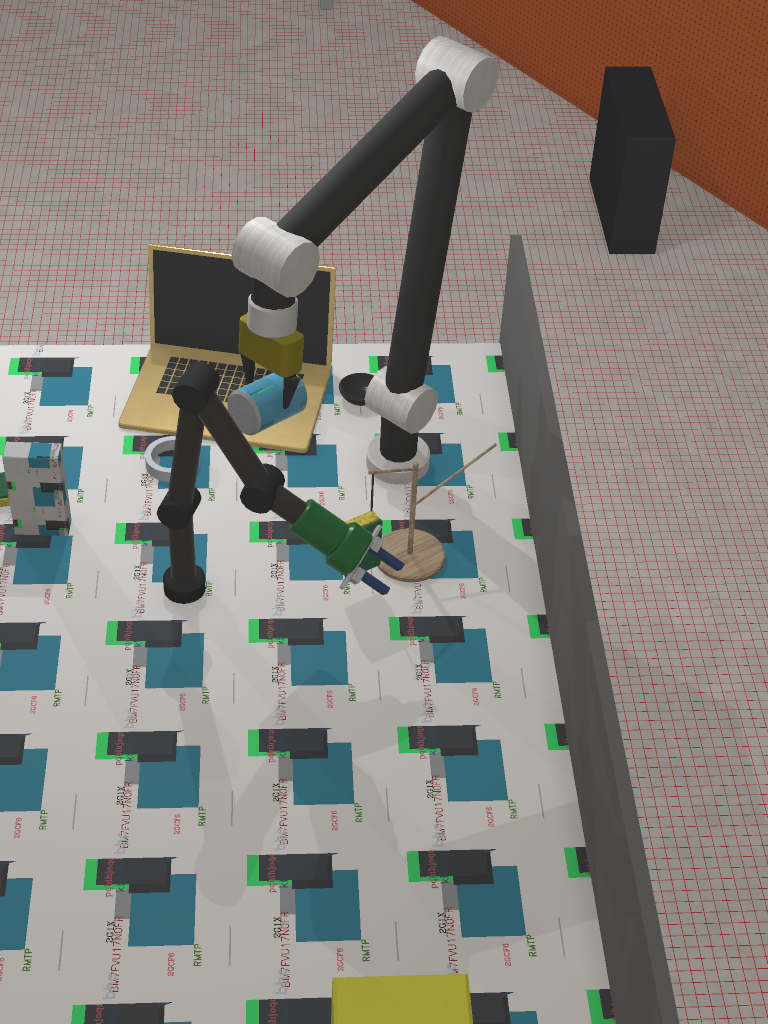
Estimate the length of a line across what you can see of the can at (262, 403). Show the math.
Physical size ≈ 12.4 cm
Endpoints: (233, 418), (303, 383)
Size in pixels = sqrt((303 - 233)^2 + (418 - 383)^2) = 78 px
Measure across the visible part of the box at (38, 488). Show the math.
Physical size ≈ 10.1 cm
Endpoints: (8, 492), (66, 485)
Size in pixels = sqrt((66 - 8)^2 + (492 - 485)^2) = 58 px
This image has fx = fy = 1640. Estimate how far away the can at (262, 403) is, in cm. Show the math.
Distance = focal length * physical size / size in pixels = 1640 * 12.4 / 78 = 260.7 cm
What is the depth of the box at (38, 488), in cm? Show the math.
Distance = focal length * physical size / size in pixels = 1640 * 10.1 / 58 = 285.6 cm
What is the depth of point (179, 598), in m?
2.722
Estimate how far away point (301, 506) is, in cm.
253.4
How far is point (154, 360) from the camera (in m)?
3.178
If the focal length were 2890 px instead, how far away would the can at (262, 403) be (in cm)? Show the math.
Distance = focal length * physical size / size in pixels = 2890 * 12.4 / 78 = 459.4 cm
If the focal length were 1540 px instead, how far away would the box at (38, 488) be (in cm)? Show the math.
Distance = focal length * physical size / size in pixels = 1540 * 10.1 / 58 = 268.2 cm
